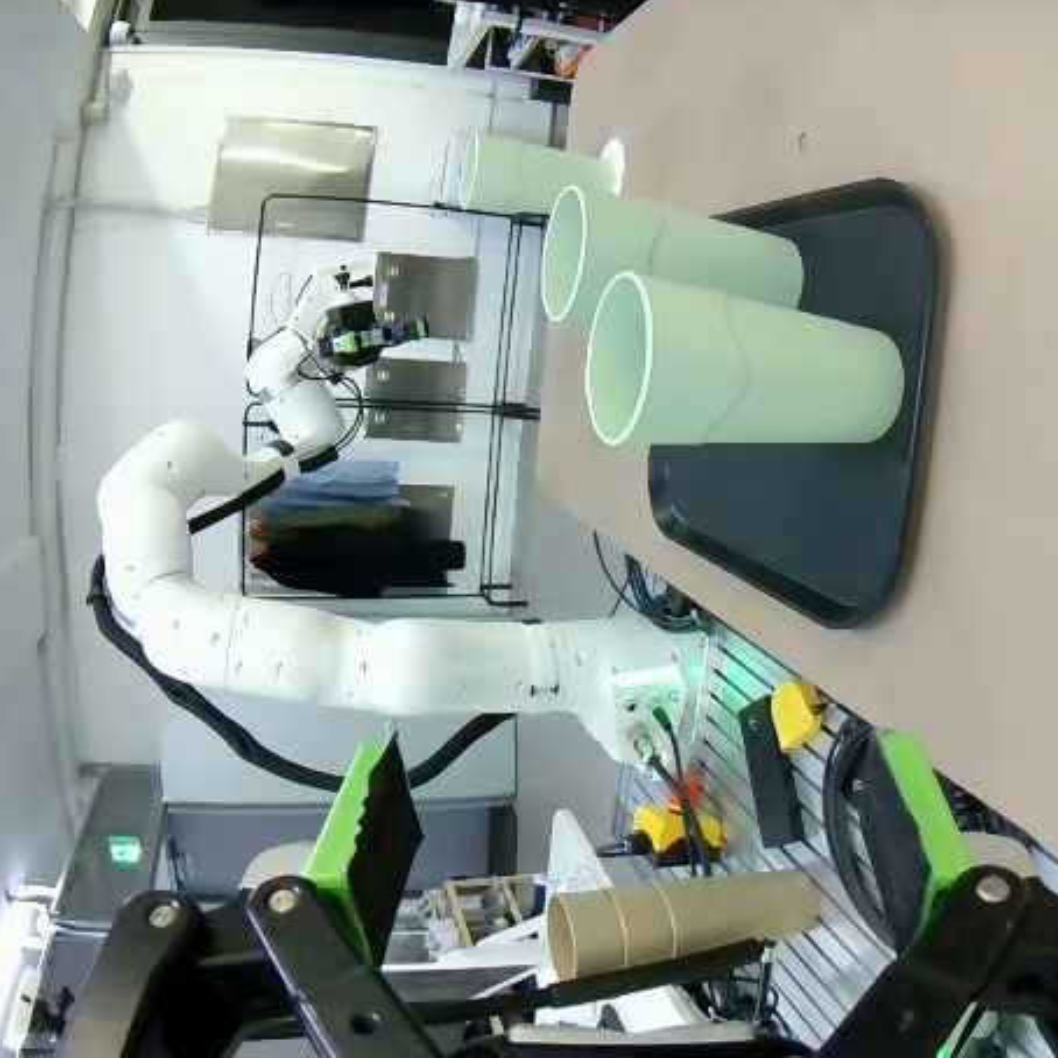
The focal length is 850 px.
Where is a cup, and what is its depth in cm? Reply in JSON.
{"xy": [690, 364], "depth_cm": 38.5}
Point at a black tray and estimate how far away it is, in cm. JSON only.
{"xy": [805, 520], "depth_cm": 53.6}
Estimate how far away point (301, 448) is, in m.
1.15
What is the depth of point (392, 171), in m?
3.95
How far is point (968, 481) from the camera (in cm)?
40.2
